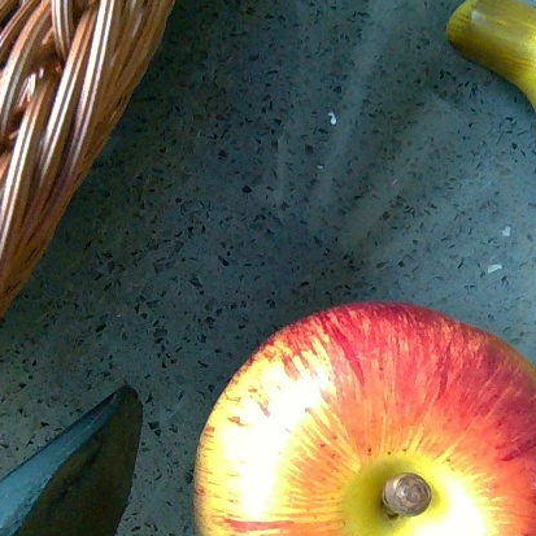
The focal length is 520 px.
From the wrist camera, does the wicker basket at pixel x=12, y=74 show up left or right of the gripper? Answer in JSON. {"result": "left"}
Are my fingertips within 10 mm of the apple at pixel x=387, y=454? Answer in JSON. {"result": false}
